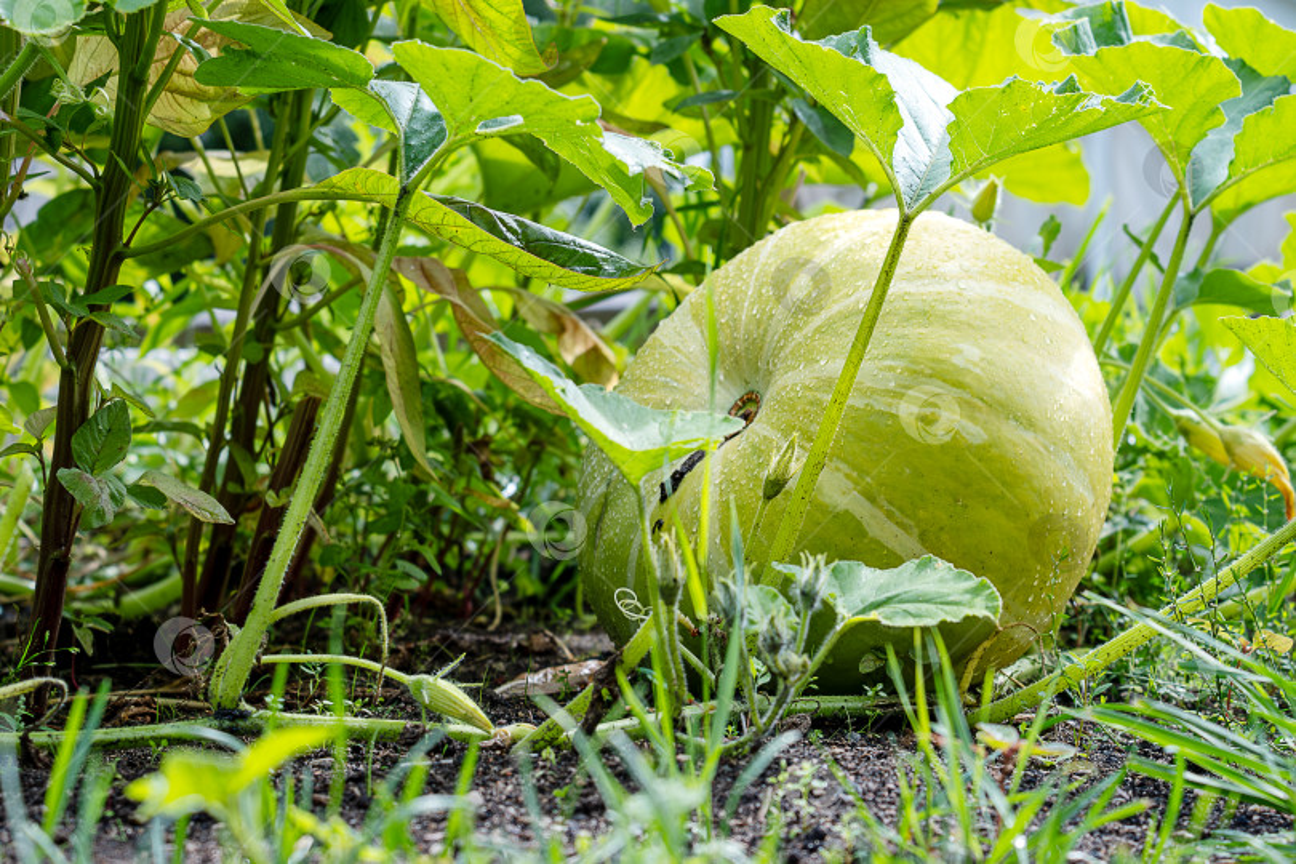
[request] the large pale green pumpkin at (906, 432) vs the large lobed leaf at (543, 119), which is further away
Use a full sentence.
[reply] Depth comparison of the large pale green pumpkin at (906, 432) and the large lobed leaf at (543, 119): the farther is the large pale green pumpkin.
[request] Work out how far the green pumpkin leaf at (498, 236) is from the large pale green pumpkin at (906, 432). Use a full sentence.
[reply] In the real scene, the green pumpkin leaf at (498, 236) and the large pale green pumpkin at (906, 432) are separated by 11.6 inches, point to point.
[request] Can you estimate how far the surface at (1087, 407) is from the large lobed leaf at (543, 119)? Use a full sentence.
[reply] The distance of the large lobed leaf at (543, 119) from the surface at (1087, 407) is about 17.1 inches.
